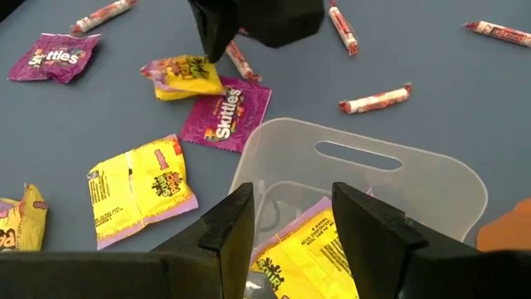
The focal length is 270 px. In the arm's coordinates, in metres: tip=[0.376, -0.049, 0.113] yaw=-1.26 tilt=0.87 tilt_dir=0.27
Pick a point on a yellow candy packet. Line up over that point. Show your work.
Yellow candy packet: pixel (22, 214)
Spot straight below the gripper: (277, 240)
Offset right in the image ≈ -0.189 m
Offset up in the image ≈ 0.020 m
Image right, in the arm's axes = (cos(yaw), sin(yaw)) = (cos(-1.26), sin(-1.26)) = (0.306, -0.952)
Image up, in the arm's axes = (-sin(yaw), cos(yaw)) = (0.952, 0.306)
Move = offset right · image right + offset up · image up = -0.189 · (0.306, -0.952) + 0.020 · (0.952, 0.306) = (-0.039, 0.186) m
Target = tip + move = (0.376, -0.049) + (-0.039, 0.186) = (0.337, 0.137) m
Length of the move = √((-0.039)² + 0.186²) = 0.190 m
Lined up before moving (within 0.02 m)? 0.190 ≥ 0.02, so no
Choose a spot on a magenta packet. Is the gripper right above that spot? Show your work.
Magenta packet: pixel (226, 116)
Spot straight below the gripper: (277, 240)
Offset right in the image ≈ -0.046 m
Offset up in the image ≈ 0.121 m
Image right, in the arm's axes = (cos(yaw), sin(yaw)) = (cos(-1.26), sin(-1.26)) = (0.306, -0.952)
Image up, in the arm's axes = (-sin(yaw), cos(yaw)) = (0.952, 0.306)
Move = offset right · image right + offset up · image up = -0.046 · (0.306, -0.952) + 0.121 · (0.952, 0.306) = (0.101, 0.081) m
Target = tip + move = (0.376, -0.049) + (0.101, 0.081) = (0.477, 0.032) m
Length of the move = √(0.101² + 0.081²) = 0.129 m
Lined up (within 0.02 m)? 0.129 ≥ 0.02, so no
